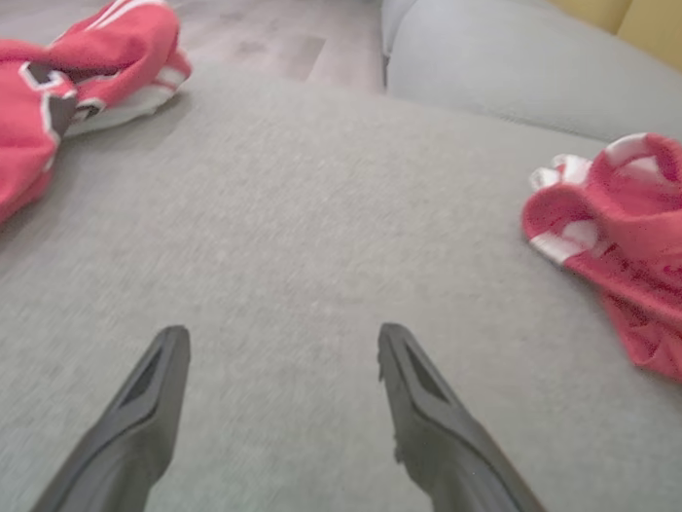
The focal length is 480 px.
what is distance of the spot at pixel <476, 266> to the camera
22.1 cm.
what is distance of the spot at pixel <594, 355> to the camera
19.4 cm.
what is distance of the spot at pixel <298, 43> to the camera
210.7 cm.
